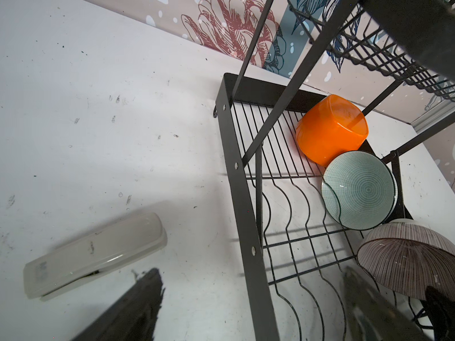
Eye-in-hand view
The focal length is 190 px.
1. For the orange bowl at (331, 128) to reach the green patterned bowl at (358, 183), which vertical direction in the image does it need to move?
down
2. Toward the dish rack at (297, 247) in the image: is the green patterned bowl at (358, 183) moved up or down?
down
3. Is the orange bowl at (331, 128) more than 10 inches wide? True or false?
false
